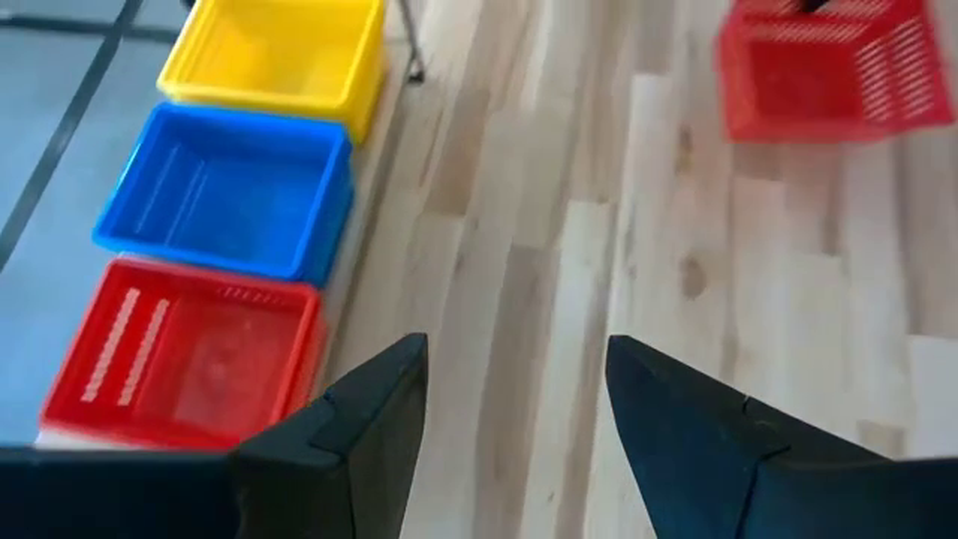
<question>Which way, left or right, should the yellow basket located at (280, 57) be pushed, as seen from the camera, to bring it to the middle of the picture?</question>
<answer>right</answer>
<question>Stitching this image onto the right end of a panorama, would the yellow basket located at (280, 57) sit nearer the stitch line than the far edge?</question>
<answer>yes</answer>
